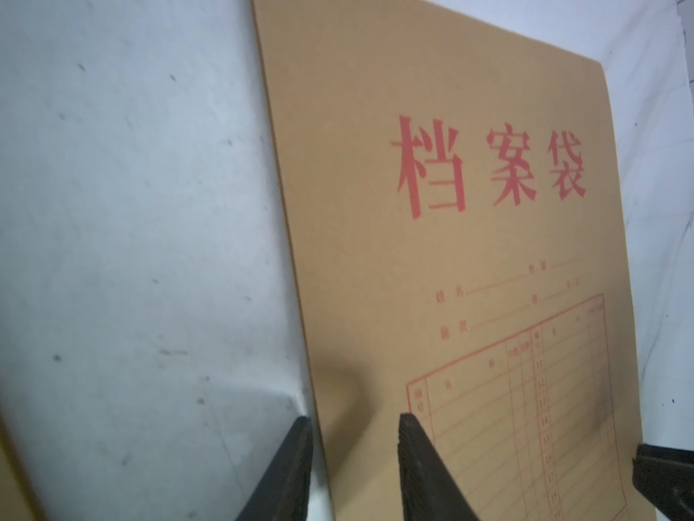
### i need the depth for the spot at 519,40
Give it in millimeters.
158 millimeters

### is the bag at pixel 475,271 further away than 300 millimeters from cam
no

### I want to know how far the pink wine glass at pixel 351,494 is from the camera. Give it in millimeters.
no pink wine glass in view

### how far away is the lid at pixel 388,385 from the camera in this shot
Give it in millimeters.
not in frame

